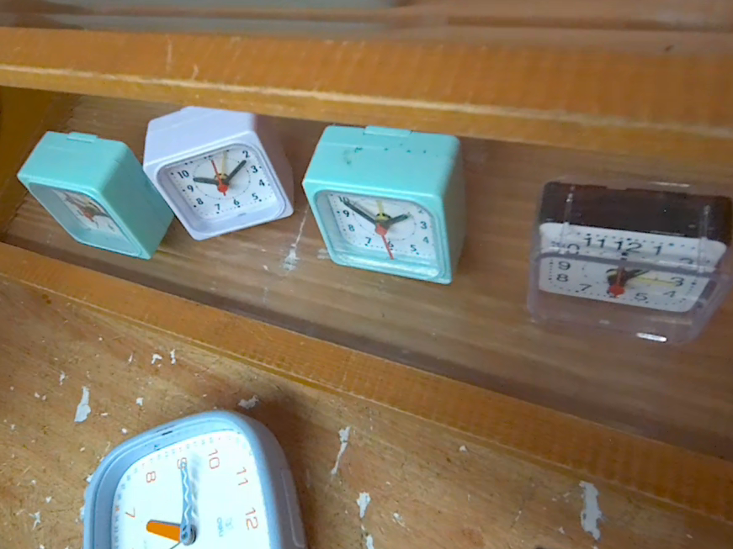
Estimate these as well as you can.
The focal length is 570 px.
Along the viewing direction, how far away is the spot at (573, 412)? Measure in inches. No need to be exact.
10 in.
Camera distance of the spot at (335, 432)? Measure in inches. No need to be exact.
11 in.
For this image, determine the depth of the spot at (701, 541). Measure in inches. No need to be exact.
9 in.
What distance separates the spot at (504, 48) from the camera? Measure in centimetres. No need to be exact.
14 cm.
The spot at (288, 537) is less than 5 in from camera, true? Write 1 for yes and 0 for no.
0
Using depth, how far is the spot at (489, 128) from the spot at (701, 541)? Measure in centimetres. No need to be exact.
18 cm.
